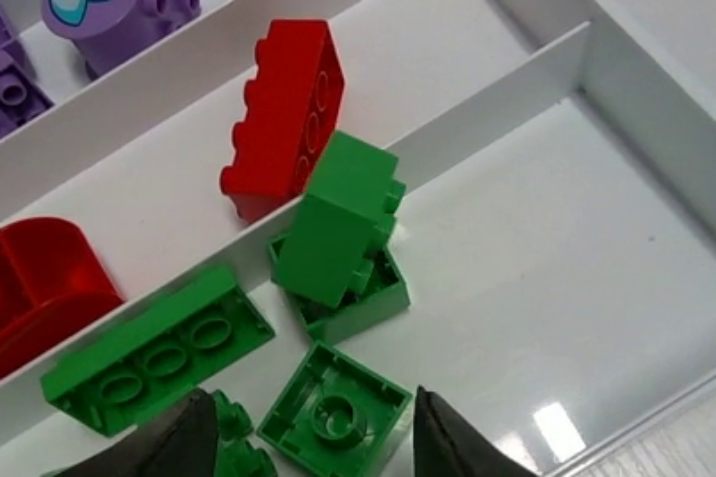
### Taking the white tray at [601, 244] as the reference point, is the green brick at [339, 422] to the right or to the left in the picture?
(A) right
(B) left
(B)

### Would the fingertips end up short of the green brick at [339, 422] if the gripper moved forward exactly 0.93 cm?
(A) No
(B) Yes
(B)

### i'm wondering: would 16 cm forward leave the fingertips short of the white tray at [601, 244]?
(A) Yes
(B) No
(B)

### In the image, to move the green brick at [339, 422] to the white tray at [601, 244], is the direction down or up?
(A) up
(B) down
(A)

